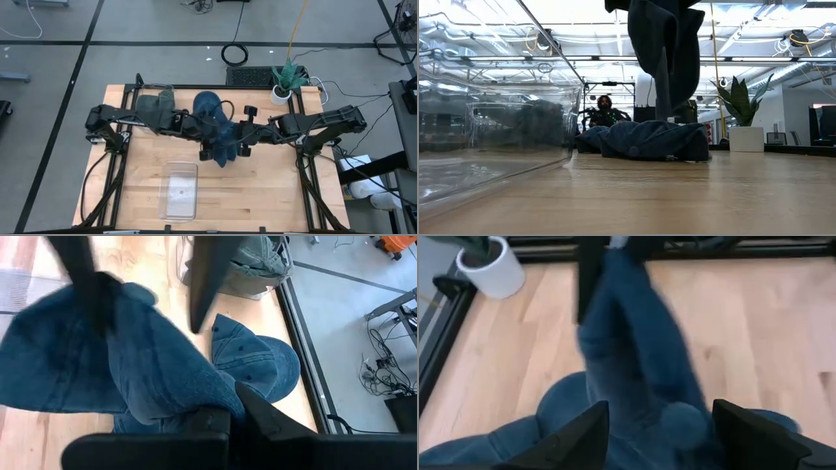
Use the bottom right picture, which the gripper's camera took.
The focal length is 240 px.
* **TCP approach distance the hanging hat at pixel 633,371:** 0.010 meters
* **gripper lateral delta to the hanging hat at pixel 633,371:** left by 0.011 meters
